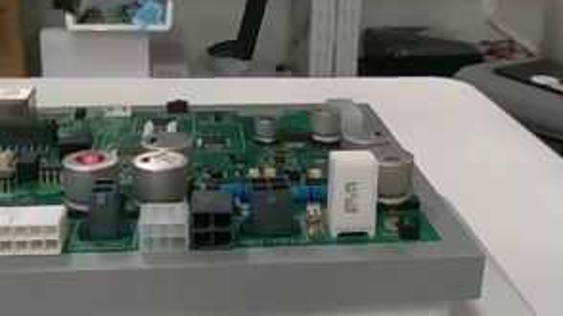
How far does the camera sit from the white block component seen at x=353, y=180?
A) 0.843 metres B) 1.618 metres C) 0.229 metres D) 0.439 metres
C
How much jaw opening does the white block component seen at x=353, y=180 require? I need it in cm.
1.5 centimetres
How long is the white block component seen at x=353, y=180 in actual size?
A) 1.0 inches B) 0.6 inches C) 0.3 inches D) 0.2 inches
A
